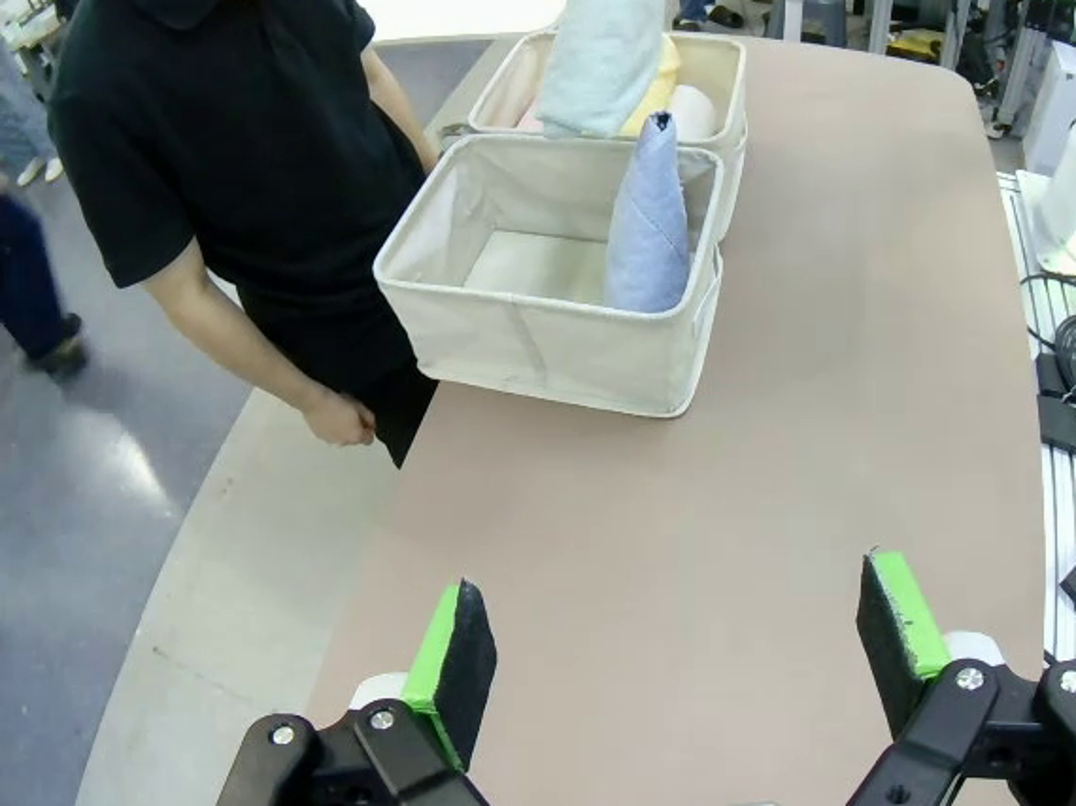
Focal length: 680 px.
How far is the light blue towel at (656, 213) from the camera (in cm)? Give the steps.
Physical size ≈ 6.4 cm
Opposite edges: (613, 210), (685, 215)
Apparent size = √((685 - 613)² + (215 - 210)²) = 72 px
Depth = focal length · physical size / apparent size = 680 · 6.4 / 72 = 60.4 cm
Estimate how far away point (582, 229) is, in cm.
74.9
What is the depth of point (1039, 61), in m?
1.923
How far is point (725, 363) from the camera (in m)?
0.653
